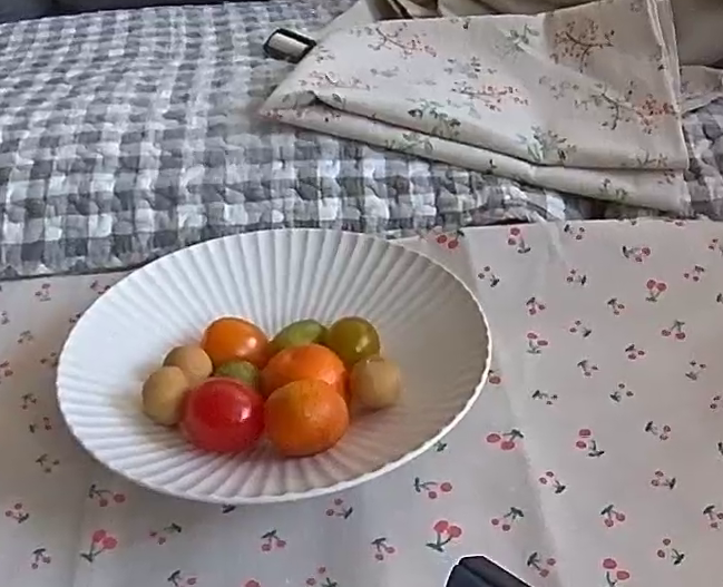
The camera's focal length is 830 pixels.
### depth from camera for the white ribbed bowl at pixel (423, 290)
456 mm

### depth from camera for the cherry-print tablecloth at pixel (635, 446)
396 mm

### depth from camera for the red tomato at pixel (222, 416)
367 mm

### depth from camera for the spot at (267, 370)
403 mm

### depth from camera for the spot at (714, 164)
562 mm

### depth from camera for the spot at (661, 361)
441 mm

